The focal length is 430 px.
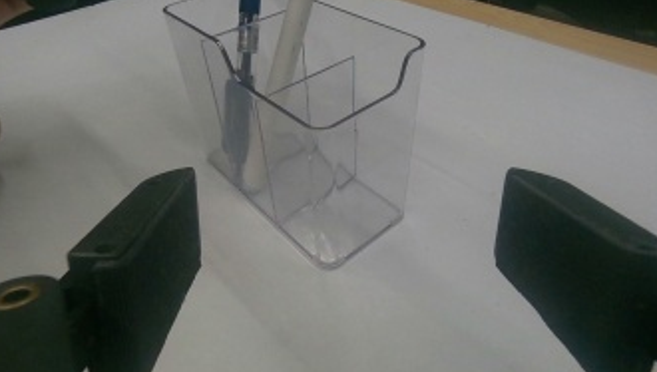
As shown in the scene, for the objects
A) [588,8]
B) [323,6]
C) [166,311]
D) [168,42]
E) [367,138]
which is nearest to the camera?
[166,311]

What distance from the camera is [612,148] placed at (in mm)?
284

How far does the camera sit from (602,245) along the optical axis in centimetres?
6.9

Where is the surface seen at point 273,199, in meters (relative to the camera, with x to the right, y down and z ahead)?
(-0.028, 0.007, 0.220)

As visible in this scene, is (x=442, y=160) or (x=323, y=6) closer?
(x=323, y=6)

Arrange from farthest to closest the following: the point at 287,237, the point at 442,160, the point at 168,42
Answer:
the point at 168,42 → the point at 442,160 → the point at 287,237

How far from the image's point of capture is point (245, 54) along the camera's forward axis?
8.57 inches

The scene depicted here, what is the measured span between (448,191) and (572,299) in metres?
0.185

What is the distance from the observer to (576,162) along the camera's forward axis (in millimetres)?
276

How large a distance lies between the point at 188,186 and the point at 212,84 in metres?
0.135

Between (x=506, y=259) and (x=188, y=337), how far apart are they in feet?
0.495

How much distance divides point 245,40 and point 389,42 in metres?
0.072

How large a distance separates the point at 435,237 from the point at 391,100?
0.090 metres

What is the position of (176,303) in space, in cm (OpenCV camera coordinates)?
(-3.0, 2.3, 8.4)

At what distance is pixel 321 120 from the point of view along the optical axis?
219mm

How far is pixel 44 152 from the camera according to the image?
296 mm

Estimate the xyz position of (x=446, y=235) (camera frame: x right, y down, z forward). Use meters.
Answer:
(0.062, 0.026, 0.234)

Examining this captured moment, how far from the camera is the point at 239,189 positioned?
0.258 meters

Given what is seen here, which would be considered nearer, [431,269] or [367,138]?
[367,138]

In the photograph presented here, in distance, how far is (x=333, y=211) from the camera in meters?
0.192

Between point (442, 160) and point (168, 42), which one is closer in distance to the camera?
point (442, 160)

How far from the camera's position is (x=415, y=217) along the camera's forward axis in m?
0.244

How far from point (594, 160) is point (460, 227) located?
4.25 inches
